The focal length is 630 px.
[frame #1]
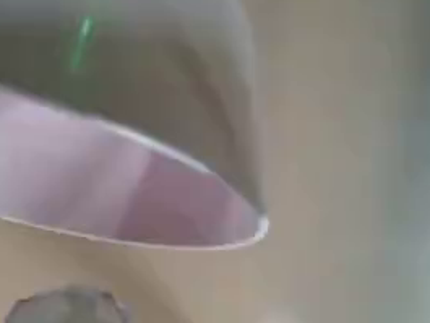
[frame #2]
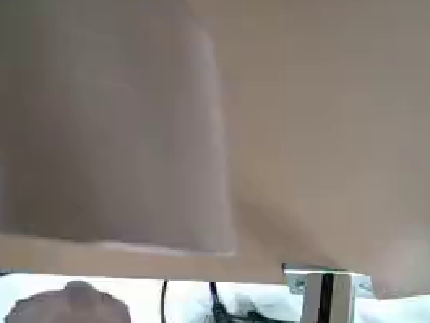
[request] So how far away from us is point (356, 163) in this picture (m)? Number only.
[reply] 0.488
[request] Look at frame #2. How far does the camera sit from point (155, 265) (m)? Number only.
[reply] 0.651
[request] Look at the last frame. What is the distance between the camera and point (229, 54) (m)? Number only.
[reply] 0.433
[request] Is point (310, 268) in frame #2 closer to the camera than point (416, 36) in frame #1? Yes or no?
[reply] no
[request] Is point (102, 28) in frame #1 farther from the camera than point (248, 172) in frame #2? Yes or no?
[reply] no
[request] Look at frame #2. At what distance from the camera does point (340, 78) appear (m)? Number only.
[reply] 0.433
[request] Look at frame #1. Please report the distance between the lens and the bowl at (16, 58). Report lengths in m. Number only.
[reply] 0.091
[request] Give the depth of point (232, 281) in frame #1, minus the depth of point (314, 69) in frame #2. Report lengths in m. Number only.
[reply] 0.114
